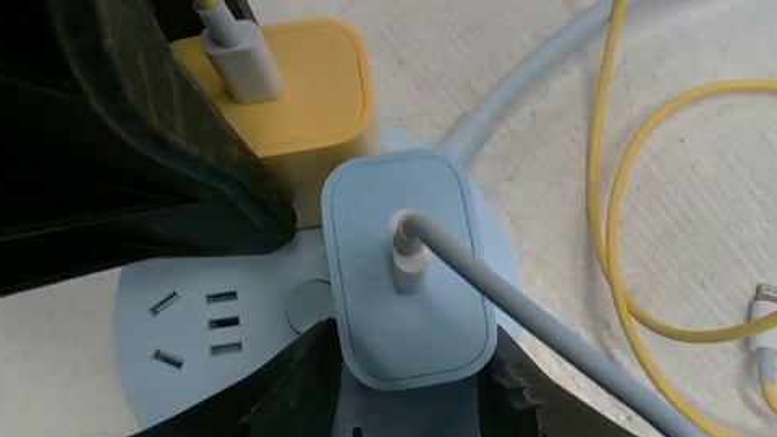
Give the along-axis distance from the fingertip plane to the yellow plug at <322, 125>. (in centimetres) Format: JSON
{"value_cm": 1.3}
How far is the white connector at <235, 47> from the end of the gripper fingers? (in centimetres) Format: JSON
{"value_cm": 7.4}
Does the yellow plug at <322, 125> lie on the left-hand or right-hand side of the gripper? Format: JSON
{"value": "left"}
